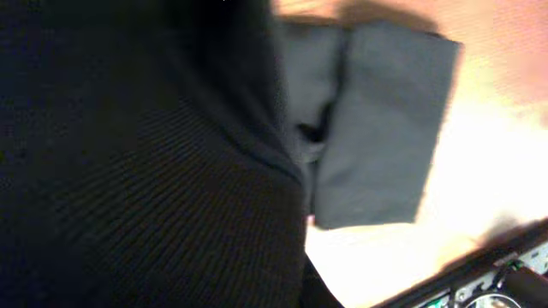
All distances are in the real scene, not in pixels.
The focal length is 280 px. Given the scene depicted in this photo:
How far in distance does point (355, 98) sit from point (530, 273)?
392 mm

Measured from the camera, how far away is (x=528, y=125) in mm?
362

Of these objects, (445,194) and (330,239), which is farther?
(445,194)

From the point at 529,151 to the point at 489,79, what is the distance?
0.497 ft

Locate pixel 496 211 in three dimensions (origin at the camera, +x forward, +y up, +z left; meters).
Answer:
(0.399, -0.083, -0.319)

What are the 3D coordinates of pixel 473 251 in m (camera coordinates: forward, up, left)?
(0.410, -0.144, -0.293)

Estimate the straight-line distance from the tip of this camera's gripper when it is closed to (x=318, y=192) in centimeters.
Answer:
15.3

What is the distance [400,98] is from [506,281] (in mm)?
362

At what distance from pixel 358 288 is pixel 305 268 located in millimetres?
322

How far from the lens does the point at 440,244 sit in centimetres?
37.6

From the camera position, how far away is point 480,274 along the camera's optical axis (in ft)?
1.293

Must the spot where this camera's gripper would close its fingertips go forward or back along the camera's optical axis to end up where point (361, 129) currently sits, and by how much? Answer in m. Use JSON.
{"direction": "forward", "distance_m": 0.133}

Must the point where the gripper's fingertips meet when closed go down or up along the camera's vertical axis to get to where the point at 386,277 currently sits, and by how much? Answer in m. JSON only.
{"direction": "down", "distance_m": 0.126}

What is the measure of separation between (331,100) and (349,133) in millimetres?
31

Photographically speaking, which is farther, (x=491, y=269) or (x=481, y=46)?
(x=491, y=269)

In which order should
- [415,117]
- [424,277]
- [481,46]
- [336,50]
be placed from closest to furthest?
[336,50], [415,117], [481,46], [424,277]

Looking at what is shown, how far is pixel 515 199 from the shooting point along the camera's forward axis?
406 millimetres

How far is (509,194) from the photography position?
39.7 centimetres

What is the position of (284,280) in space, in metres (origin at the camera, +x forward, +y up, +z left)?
(0.064, -0.029, -0.002)

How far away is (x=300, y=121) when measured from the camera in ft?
0.729

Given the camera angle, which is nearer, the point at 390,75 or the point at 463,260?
the point at 390,75

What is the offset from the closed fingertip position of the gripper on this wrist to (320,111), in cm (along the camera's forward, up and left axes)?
(12.7, 6.8, -3.7)

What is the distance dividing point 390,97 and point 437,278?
1.039ft

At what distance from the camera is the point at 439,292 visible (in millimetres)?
385

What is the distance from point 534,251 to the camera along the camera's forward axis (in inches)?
16.36

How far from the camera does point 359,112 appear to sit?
22.2 centimetres

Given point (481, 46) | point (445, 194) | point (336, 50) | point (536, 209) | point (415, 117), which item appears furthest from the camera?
point (536, 209)
